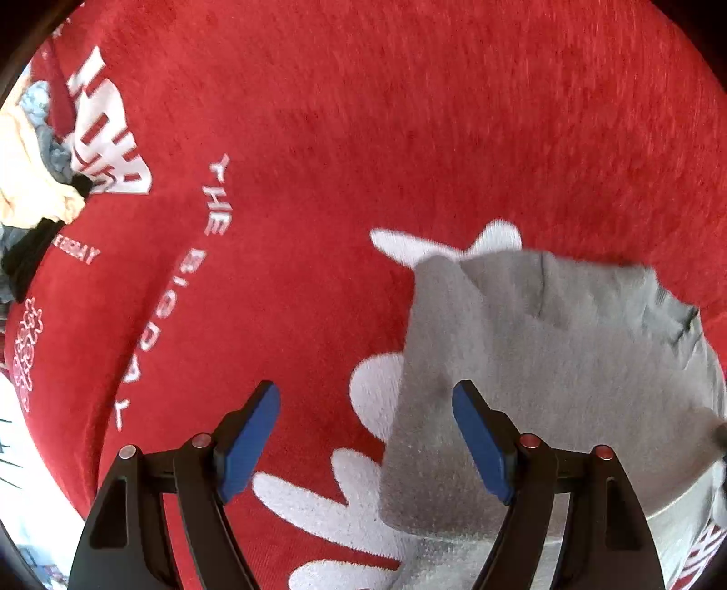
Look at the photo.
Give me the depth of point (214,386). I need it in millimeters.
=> Looks like 165mm.
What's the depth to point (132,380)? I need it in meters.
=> Maybe 0.17m.
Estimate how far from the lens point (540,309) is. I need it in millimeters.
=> About 162mm from the camera.
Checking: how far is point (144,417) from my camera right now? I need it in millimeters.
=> 158mm or so.
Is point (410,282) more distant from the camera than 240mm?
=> no
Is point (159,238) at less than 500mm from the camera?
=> yes
